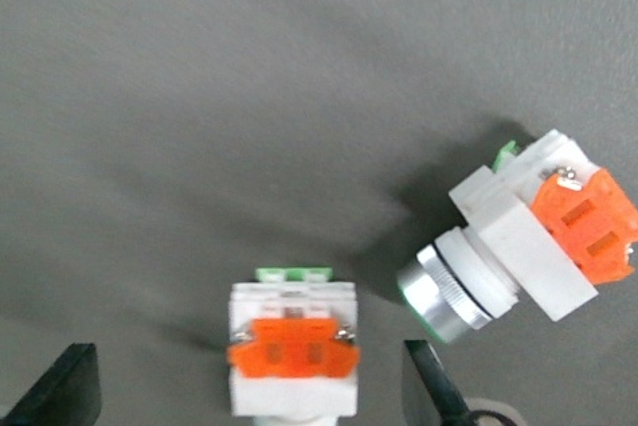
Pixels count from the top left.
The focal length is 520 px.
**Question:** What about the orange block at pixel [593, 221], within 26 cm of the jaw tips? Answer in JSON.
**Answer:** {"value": true}

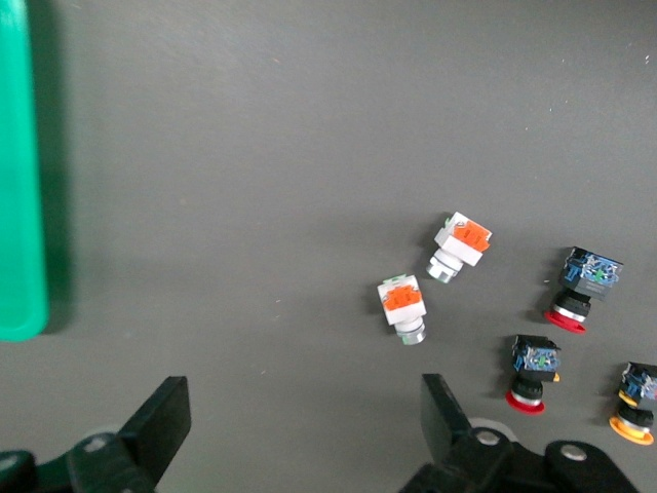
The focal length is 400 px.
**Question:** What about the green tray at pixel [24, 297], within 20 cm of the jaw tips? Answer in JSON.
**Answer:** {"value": false}

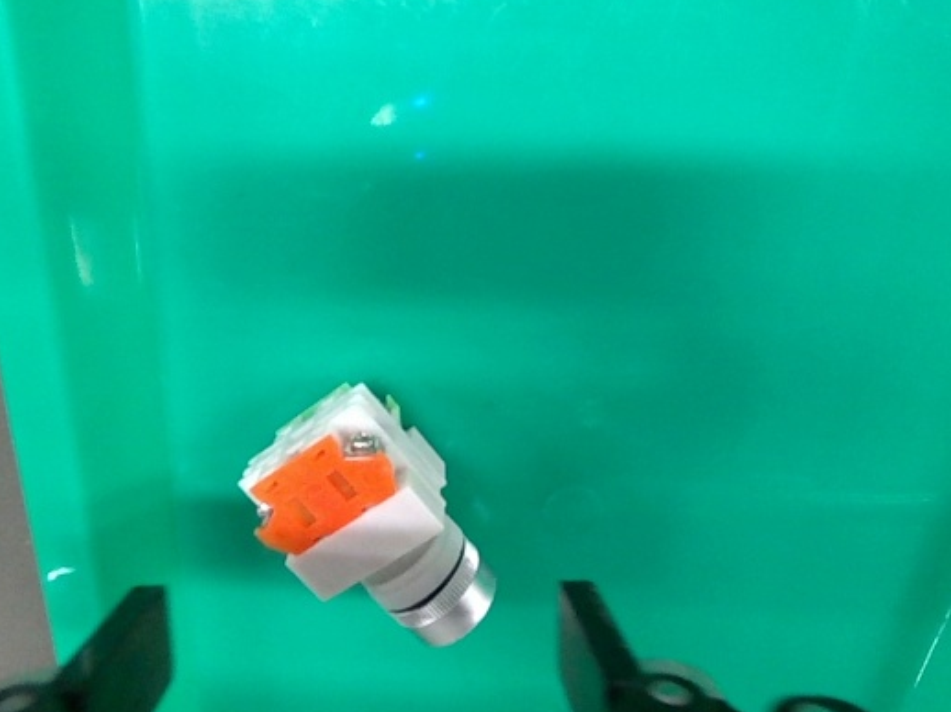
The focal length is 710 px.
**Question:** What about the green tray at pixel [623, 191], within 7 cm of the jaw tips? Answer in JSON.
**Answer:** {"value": false}

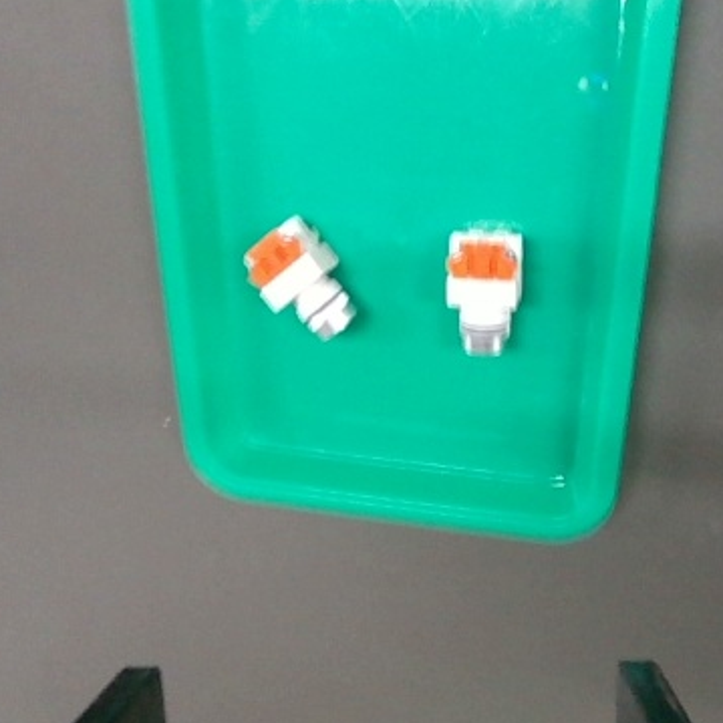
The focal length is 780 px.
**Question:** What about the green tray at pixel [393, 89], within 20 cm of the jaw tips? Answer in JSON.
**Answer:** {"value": false}

